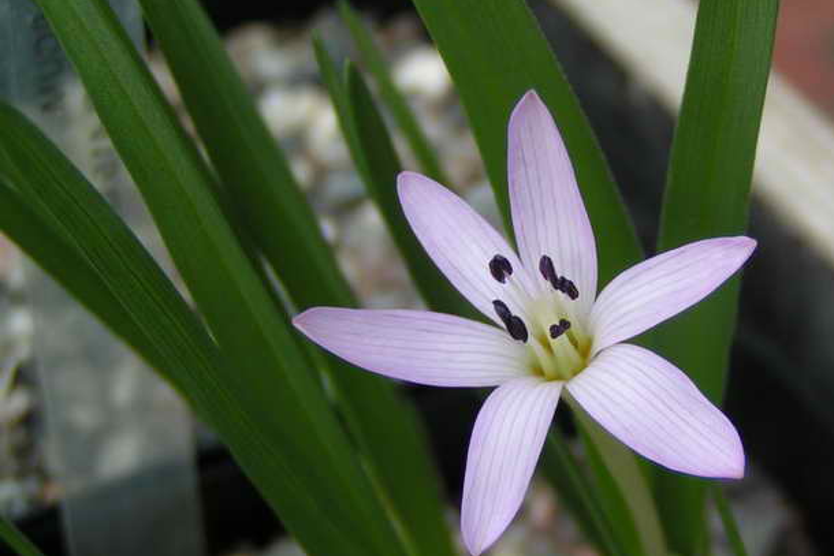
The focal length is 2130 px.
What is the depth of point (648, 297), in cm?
15.3
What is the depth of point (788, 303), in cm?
26.0
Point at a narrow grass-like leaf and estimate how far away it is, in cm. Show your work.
Position in the image: (383, 176)
Opposite edges: (317, 40), (443, 310)
Size in the image = √((443 − 317)² + (310 − 40)²) = 298 px
True size ≈ 2.6 cm
Distance = focal length × true size / size in the image = 2130 × 2.6 / 298 = 18.6 cm
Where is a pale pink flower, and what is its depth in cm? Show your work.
Position in the image: (543, 329)
Opposite edges: (399, 198), (740, 465)
Size in the image = √((740 − 399)² + (465 − 198)²) = 433 px
True size ≈ 3.2 cm
Distance = focal length × true size / size in the image = 2130 × 3.2 / 433 = 15.7 cm
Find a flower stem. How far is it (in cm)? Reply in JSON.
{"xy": [635, 504], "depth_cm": 17.9}
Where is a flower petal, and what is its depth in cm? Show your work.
Position in the image: (416, 346)
Opposite edges: (293, 324), (525, 365)
Size in the image = √((525 − 293)² + (365 − 324)²) = 236 px
True size ≈ 1.7 cm
Distance = focal length × true size / size in the image = 2130 × 1.7 / 236 = 15.3 cm
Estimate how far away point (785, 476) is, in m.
0.266
